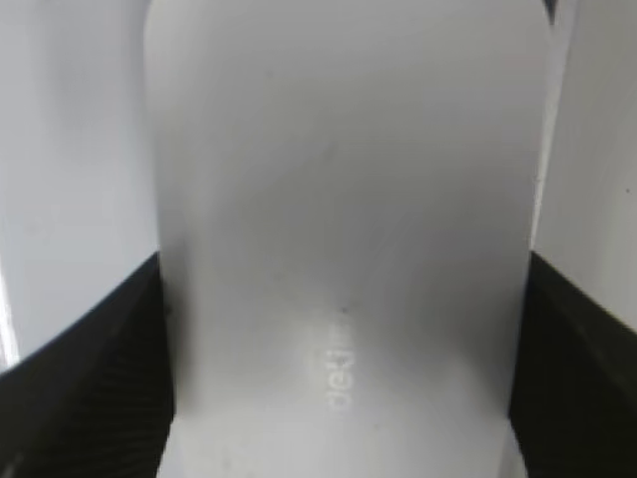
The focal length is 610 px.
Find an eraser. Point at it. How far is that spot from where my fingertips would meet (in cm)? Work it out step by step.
Where the fingertips would meet: pixel (339, 290), depth ~ 12.1 cm
Eraser: pixel (343, 135), depth ~ 9.1 cm
Ahead = object depth - fingertip depth = 9.1 - 12.1 = -3.0 cm
Right of the fingertips ~ 0.1 cm
Down from the fingertips ~ -2.9 cm
Distance = sqrt(ahead**2 + right**2 + down**2) = sqrt((-3.0)**2 + 0.1**2 + (-2.9)**2) = 4.2 cm
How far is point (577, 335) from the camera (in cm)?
8.5
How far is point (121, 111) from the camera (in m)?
0.155
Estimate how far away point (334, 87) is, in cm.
8.9
